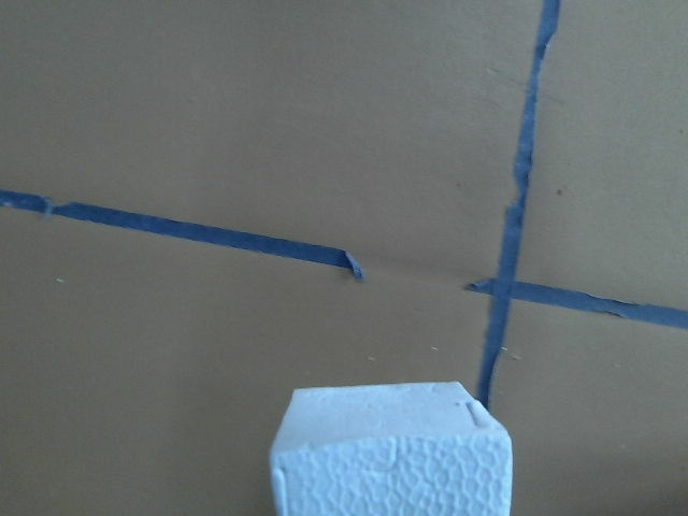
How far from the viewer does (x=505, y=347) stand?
0.275 meters

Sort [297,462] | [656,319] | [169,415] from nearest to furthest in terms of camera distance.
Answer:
[297,462], [656,319], [169,415]

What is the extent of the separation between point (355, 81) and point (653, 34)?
0.165 m

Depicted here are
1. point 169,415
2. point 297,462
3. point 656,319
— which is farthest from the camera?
point 169,415

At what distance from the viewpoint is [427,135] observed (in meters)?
0.280

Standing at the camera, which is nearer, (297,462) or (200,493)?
(297,462)

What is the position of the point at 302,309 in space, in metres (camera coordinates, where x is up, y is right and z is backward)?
(-0.030, -0.024, -0.284)

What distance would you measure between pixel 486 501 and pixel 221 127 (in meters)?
0.245

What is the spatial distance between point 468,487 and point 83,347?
26.2 centimetres

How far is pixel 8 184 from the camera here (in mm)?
300

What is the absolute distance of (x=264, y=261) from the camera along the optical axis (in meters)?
0.286

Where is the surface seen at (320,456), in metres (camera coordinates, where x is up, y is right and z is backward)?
(-0.043, -0.005, -0.106)

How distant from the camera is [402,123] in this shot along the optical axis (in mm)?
281

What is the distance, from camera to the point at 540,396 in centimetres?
27.3

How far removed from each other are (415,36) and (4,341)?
303 mm

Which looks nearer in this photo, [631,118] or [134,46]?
[631,118]

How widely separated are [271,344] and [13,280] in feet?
0.533

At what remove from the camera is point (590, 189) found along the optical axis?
273mm

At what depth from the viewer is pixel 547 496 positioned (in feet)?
0.892

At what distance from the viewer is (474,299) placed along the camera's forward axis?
0.277 meters

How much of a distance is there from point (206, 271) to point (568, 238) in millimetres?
204

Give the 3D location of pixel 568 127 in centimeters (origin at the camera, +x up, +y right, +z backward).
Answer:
(7.1, 12.3, -27.4)

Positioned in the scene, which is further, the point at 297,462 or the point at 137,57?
the point at 137,57
